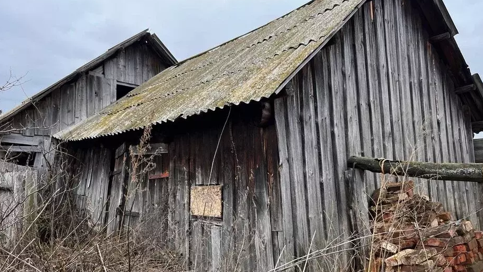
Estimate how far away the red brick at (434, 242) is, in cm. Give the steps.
Edge pixels: (423, 241), (447, 243)
Actual size ≈ 25.7 cm
Apparent size = √((447 - 423)² + (243 - 241)²) = 24 px
Focal length ≈ 350 px
Distance = focal length × actual size / apparent size = 350 × 25.7 / 24 = 374.8 cm
